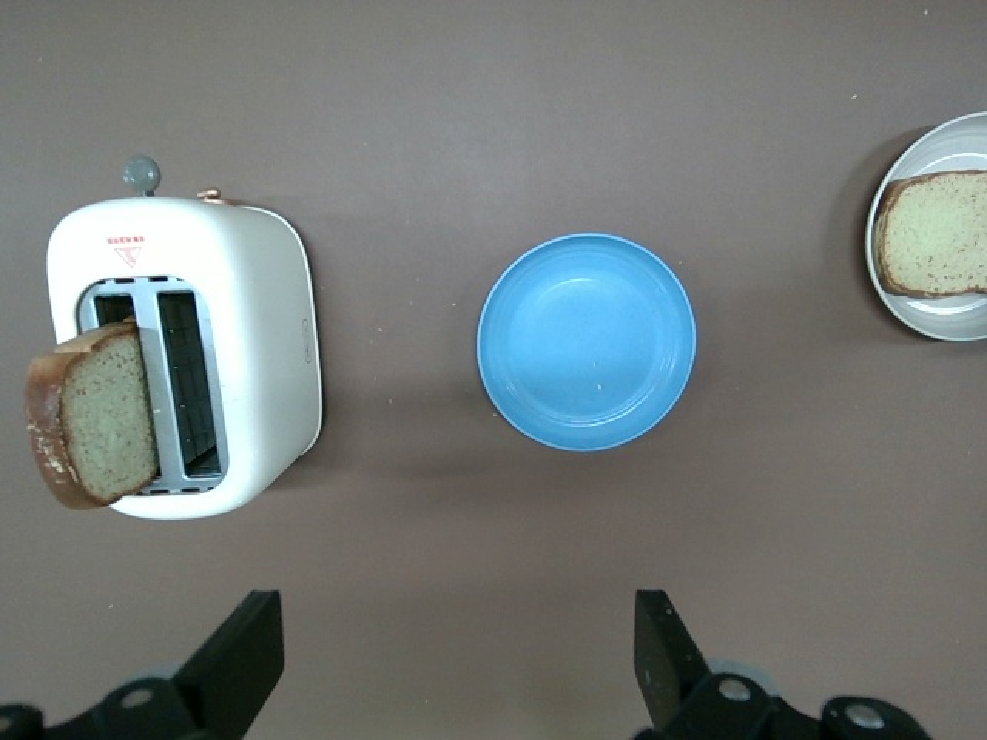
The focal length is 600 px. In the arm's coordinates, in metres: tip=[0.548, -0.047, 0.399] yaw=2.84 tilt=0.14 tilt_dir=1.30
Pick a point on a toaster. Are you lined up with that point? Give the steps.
Toaster: pixel (210, 276)
Going straight down, the gripper lands at: (485, 350)
Gap right in the image ≈ -0.175 m
Gap up in the image ≈ 0.078 m
Image right, in the arm's axes = (cos(yaw), sin(yaw)) = (cos(2.84), sin(2.84)) = (-0.955, 0.297)
Image up, in the arm's axes = (-sin(yaw), cos(yaw)) = (-0.297, -0.955)
Move = gap right × image right + gap up × image up = -0.175 × (-0.955, 0.297) + 0.078 × (-0.297, -0.955) = (0.144, -0.126) m
Goal = tip + move = (0.548, -0.047) + (0.144, -0.126) = (0.692, -0.173) m
Distance to move = √(0.144² + (-0.126)²) = 0.191 m
Lined up (within 0.02 m)? 0.191 ≥ 0.02, so no
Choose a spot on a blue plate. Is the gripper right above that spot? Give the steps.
Blue plate: pixel (588, 324)
Going straight down, the gripper lands at: (485, 350)
Gap right in the image ≈ 0.096 m
Gap up in the image ≈ 0.019 m
Image right, in the arm's axes = (cos(yaw), sin(yaw)) = (cos(2.84), sin(2.84)) = (-0.955, 0.297)
Image up, in the arm's axes = (-sin(yaw), cos(yaw)) = (-0.297, -0.955)
Move = gap right × image right + gap up × image up = 0.096 × (-0.955, 0.297) + 0.019 × (-0.297, -0.955) = (-0.097, 0.010) m
Goal = tip + move = (0.548, -0.047) + (-0.097, 0.010) = (0.451, -0.037) m
Distance to move = √((-0.097)² + 0.010²) = 0.098 m
Lined up (within 0.02 m)? 0.098 ≥ 0.02, so no
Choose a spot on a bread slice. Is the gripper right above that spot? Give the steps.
Bread slice: pixel (90, 423)
Going straight down, the gripper lands at: (485, 350)
Gap right in the image ≈ -0.232 m
Gap up in the image ≈ -0.003 m
Image right, in the arm's axes = (cos(yaw), sin(yaw)) = (cos(2.84), sin(2.84)) = (-0.955, 0.297)
Image up, in the arm's axes = (-sin(yaw), cos(yaw)) = (-0.297, -0.955)
Move = gap right × image right + gap up × image up = -0.232 × (-0.955, 0.297) + (-0.003) × (-0.297, -0.955) = (0.222, -0.066) m
Goal = tip + move = (0.548, -0.047) + (0.222, -0.066) = (0.770, -0.113) m
Distance to move = √(0.222² + (-0.066)²) = 0.232 m
Lined up (within 0.02 m)? 0.232 ≥ 0.02, so no
